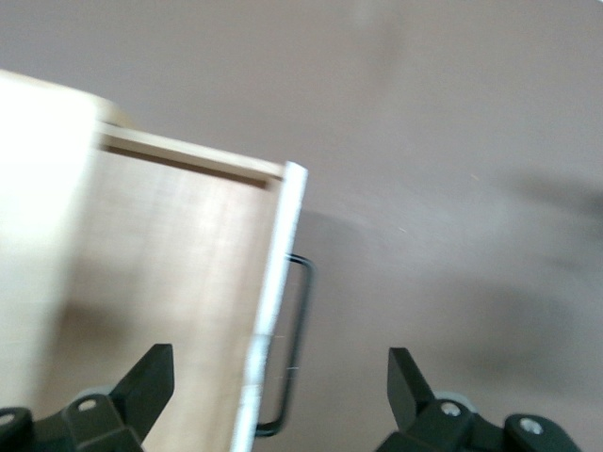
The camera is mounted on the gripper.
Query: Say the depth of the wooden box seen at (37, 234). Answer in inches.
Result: around 9.5 inches
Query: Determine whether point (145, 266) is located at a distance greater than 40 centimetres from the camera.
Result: no
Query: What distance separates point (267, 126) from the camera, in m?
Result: around 0.482 metres
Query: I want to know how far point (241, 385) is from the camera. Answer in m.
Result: around 0.283 metres
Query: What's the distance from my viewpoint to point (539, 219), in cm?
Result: around 53.6 centimetres
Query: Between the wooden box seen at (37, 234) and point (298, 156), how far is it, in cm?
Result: around 31.4 centimetres
